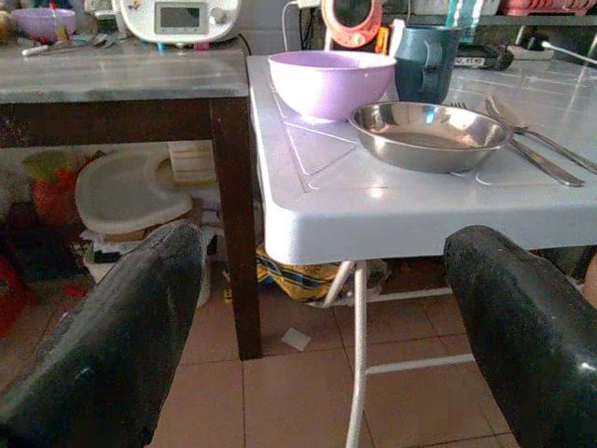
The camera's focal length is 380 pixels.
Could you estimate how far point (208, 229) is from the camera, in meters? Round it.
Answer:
1.03 m
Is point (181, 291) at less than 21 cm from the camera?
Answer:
Yes
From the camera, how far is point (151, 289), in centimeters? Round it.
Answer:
7 cm
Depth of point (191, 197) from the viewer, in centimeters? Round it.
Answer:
111 cm
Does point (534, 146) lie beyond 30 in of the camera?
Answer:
No
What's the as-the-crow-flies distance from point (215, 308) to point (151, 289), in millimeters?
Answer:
1102 mm
